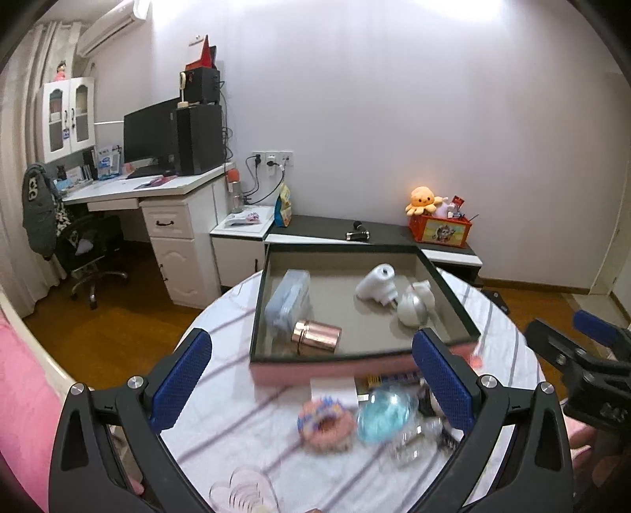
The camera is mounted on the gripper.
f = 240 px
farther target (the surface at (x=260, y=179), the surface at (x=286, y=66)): surface at (x=260, y=179)
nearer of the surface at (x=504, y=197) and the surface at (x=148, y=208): surface at (x=148, y=208)
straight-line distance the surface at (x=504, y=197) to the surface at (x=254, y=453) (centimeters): 179.9
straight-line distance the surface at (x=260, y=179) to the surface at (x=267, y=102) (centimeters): 47.4
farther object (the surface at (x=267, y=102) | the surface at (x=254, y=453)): surface at (x=267, y=102)
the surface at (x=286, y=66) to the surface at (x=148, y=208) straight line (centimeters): 104.1
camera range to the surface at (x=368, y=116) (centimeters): 112.7
